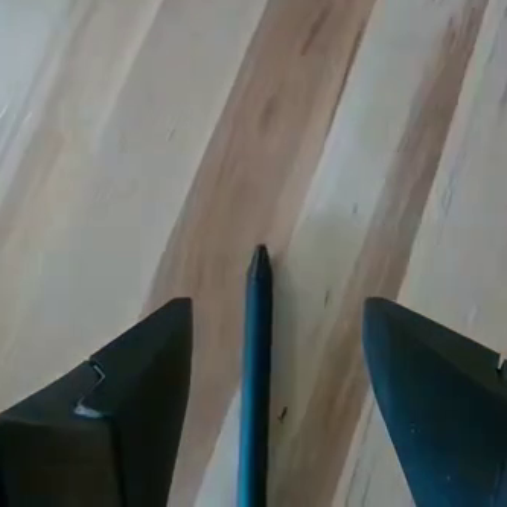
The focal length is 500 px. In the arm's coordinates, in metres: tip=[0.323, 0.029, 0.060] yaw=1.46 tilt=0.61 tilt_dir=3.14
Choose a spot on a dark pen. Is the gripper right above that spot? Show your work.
Dark pen: pixel (258, 370)
Where the gripper would land: (286, 340)
Offset right in the image: about -0.011 m
Offset up in the image: about -0.011 m
Image right, in the arm's axes = (cos(yaw), sin(yaw)) = (cos(1.46), sin(1.46)) = (0.111, 0.994)
Image up, in the arm's axes = (-sin(yaw), cos(yaw)) = (-0.994, 0.111)
Move = offset right * image right + offset up * image up = -0.011 * (0.111, 0.994) + (-0.011) * (-0.994, 0.111) = (0.010, -0.012) m
Goal = tip + move = (0.323, 0.029) + (0.010, -0.012) = (0.333, 0.017) m
Length of the move = sqrt(0.010^2 + (-0.012)^2) = 0.016 m
Lined up (within 0.02 m)? 0.016 < 0.02, so yes
